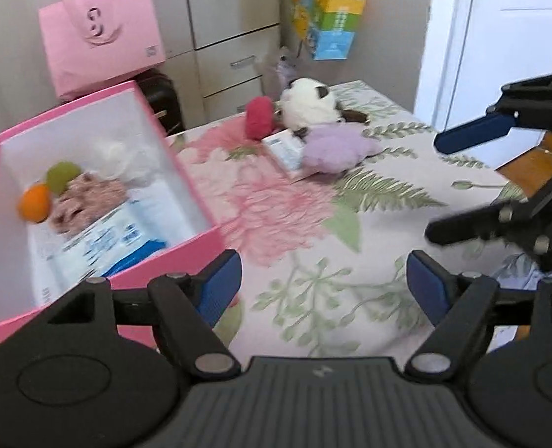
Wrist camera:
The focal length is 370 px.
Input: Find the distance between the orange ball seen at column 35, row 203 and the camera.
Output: 38.7 centimetres
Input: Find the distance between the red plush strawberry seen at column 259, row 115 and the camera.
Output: 46.7 centimetres
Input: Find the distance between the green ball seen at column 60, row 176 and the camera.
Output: 40.9 centimetres
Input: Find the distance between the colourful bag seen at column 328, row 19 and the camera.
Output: 81.4 centimetres
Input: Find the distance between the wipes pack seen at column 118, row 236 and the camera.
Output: 35.3 centimetres
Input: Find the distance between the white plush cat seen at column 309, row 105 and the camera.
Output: 44.7 centimetres
